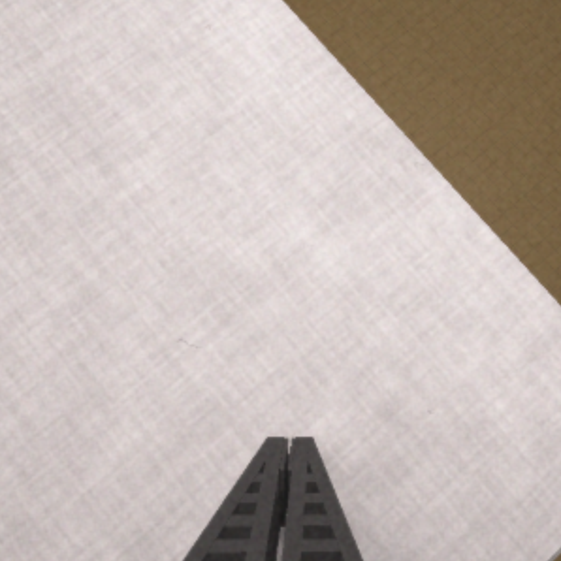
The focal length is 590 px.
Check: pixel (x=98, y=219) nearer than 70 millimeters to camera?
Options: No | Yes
No
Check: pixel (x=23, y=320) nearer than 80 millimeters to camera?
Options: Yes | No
No
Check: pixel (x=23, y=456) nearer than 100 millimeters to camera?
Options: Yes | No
No
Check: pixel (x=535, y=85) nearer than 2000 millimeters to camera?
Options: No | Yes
Yes
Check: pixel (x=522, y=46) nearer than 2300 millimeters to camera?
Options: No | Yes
Yes
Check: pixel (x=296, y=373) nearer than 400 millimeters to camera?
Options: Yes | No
Yes
